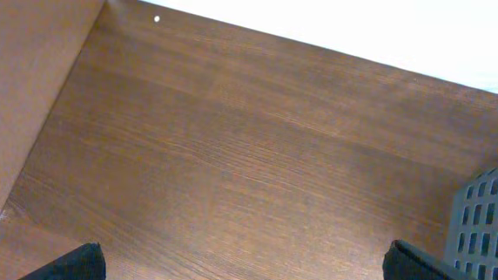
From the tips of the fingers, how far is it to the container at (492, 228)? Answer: 34.3 centimeters.
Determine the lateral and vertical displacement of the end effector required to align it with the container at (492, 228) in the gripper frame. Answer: Right 26.7 centimeters, down 13.2 centimeters.
